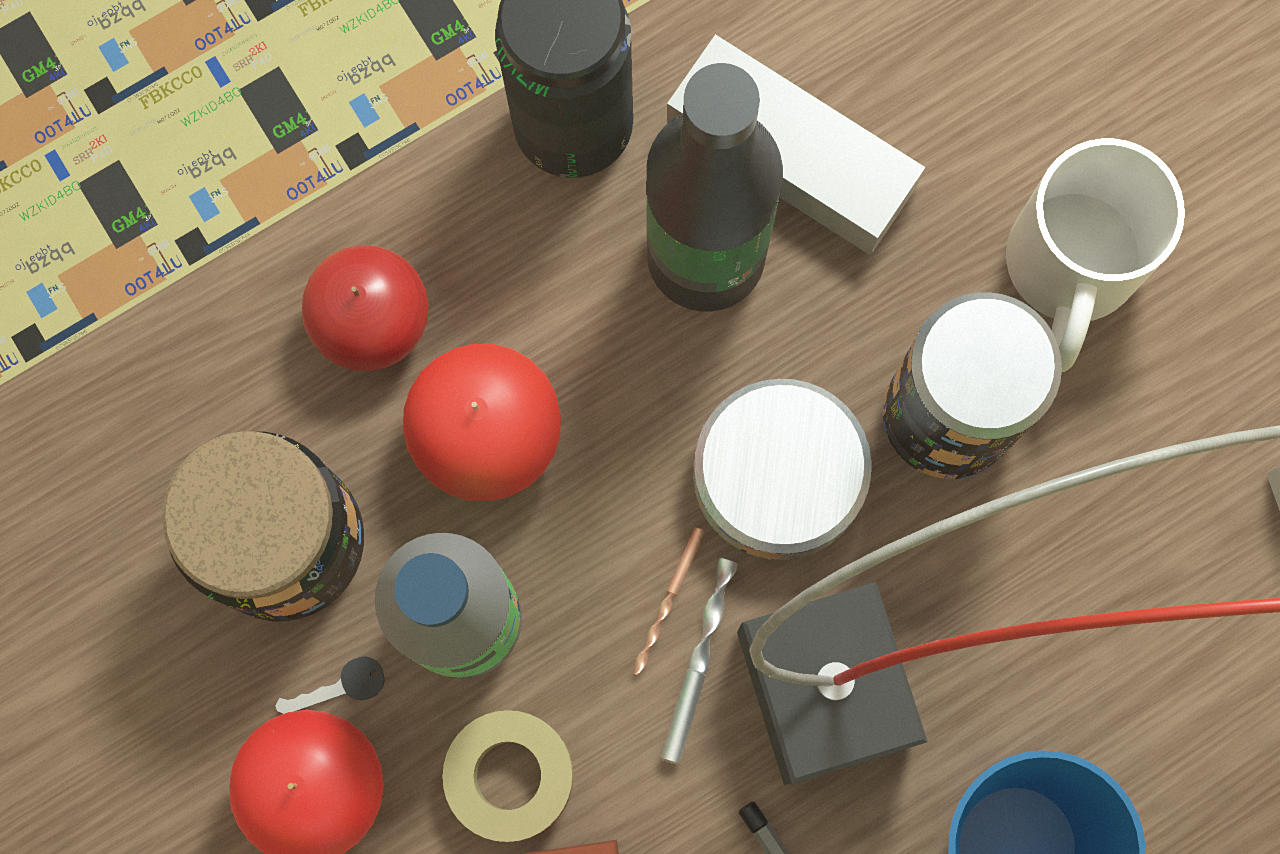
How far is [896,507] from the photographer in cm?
100.3

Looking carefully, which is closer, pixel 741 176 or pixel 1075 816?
pixel 741 176

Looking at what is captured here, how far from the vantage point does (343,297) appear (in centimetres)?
96.6

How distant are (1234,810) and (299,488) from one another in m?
0.469

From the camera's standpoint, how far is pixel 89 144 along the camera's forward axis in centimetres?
199.4

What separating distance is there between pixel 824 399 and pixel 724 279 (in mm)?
76

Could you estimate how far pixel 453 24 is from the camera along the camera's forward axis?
2014 millimetres

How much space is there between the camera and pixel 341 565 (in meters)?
0.951

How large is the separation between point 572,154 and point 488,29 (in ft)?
3.478

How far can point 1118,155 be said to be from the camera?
3.158 ft

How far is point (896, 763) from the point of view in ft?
3.219

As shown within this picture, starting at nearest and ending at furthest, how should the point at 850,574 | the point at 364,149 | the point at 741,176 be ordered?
the point at 850,574 → the point at 741,176 → the point at 364,149

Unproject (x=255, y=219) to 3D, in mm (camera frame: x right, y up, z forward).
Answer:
(-374, 202, 1979)

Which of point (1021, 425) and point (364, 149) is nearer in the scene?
point (1021, 425)

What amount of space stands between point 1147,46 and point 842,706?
0.383 metres

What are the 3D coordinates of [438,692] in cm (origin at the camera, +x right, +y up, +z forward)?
(-9.8, -12.9, 98.8)

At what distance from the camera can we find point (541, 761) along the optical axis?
963 millimetres
